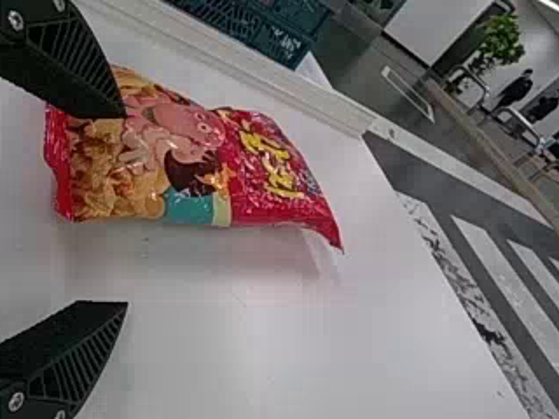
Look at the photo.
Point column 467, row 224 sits 3.3 meters from the camera.
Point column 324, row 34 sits 5.3 meters from the camera.
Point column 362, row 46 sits 6.6 meters from the camera.
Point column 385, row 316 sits 0.4 meters from the camera.
